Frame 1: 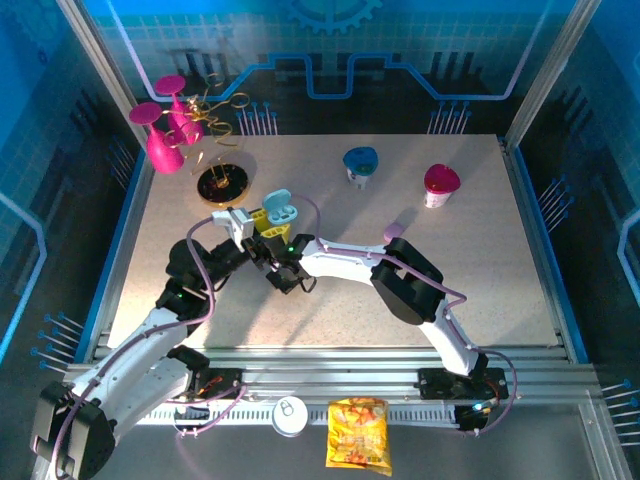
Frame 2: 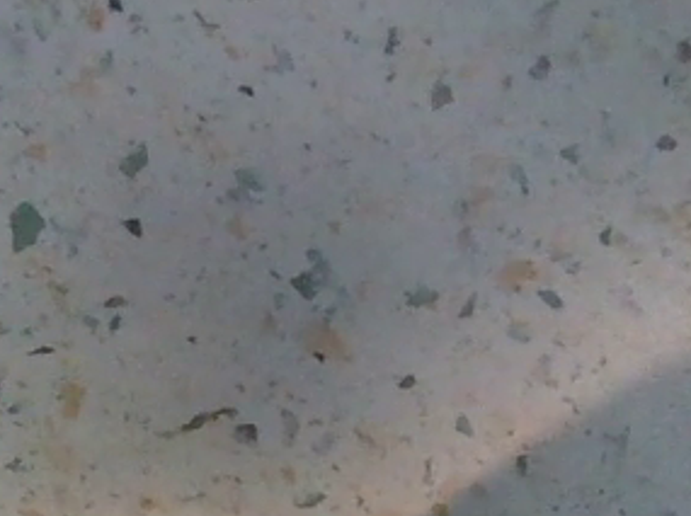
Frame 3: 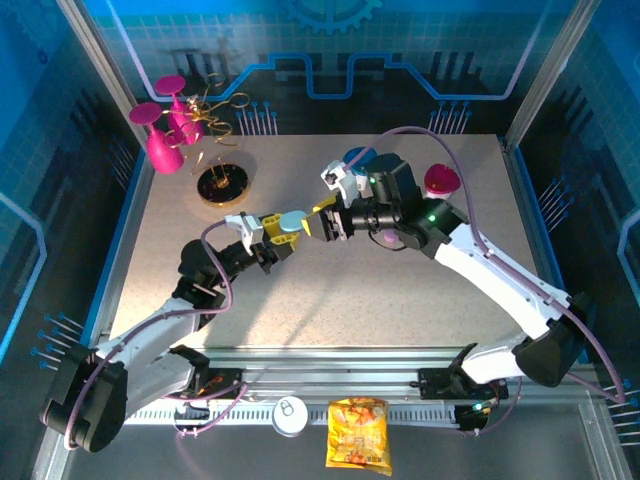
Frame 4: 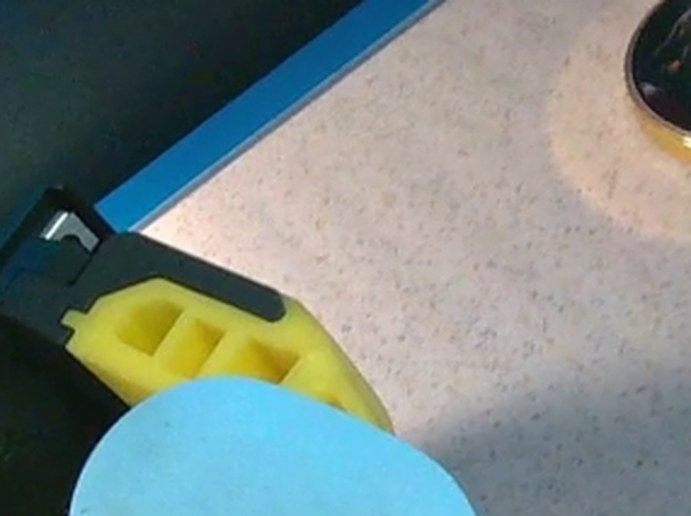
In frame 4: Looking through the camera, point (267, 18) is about 71.8 cm away.
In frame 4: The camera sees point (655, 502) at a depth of 41.3 cm.
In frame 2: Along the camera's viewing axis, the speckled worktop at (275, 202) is 9.0 cm out.
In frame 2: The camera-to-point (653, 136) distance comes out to 9.4 cm.
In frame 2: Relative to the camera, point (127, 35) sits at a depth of 8.8 cm.
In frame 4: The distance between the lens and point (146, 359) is 15.7 cm.
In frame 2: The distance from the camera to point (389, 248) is 9.1 cm.
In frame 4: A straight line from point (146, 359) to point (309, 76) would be 57.5 cm long.
